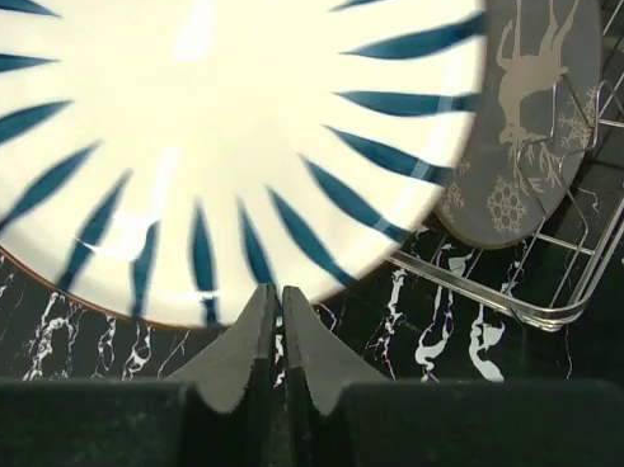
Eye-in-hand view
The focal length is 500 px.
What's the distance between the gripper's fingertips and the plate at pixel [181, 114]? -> 0.094 metres.
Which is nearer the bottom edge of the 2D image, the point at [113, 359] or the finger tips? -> The point at [113, 359].
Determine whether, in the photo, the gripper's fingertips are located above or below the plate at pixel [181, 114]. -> Below.
